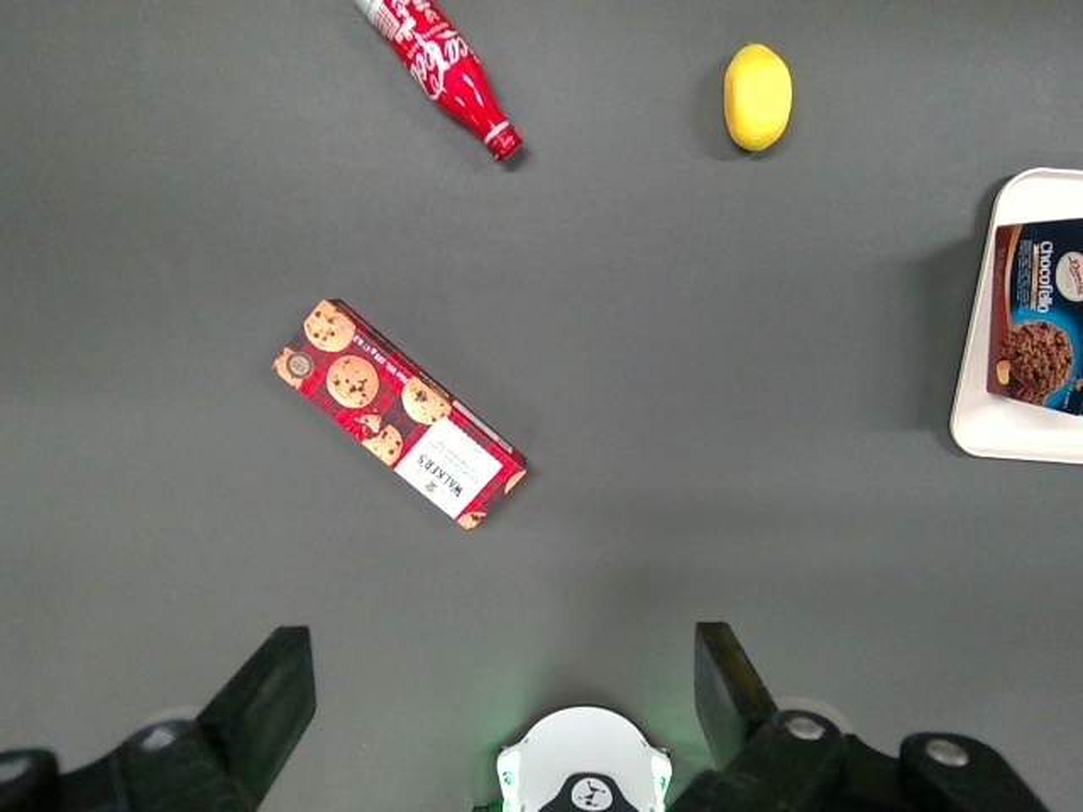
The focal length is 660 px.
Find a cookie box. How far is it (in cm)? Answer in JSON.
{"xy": [1034, 313], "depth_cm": 50.2}
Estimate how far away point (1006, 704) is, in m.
0.680
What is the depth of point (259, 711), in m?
0.123
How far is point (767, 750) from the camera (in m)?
0.099
